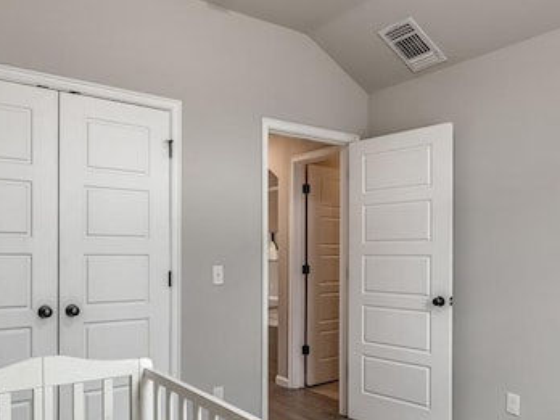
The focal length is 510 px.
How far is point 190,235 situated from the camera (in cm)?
293

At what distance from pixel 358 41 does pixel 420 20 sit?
0.45 metres

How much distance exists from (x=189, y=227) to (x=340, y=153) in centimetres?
151

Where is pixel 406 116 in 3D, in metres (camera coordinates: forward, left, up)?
(3.65, -0.84, 0.62)

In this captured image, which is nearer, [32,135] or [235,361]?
[32,135]

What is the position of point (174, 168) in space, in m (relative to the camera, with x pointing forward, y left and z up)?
(2.89, 0.60, 0.23)

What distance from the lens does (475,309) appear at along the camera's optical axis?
3.16 metres

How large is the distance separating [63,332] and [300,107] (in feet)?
6.78

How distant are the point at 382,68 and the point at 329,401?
2523 mm

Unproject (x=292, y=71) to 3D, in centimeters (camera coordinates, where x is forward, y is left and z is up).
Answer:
(350, -7, 90)

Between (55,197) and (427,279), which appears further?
(427,279)

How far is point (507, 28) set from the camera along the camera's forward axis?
3016 mm

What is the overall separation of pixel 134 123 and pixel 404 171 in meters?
1.72

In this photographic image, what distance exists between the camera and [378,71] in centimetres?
366

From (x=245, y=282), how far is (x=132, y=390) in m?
1.64

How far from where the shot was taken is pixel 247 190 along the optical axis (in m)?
3.22

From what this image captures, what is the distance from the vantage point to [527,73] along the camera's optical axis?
9.99ft

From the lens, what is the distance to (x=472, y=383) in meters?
3.14

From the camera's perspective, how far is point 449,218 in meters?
3.18

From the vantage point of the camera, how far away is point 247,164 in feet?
10.6

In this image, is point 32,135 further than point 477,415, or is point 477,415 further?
point 477,415
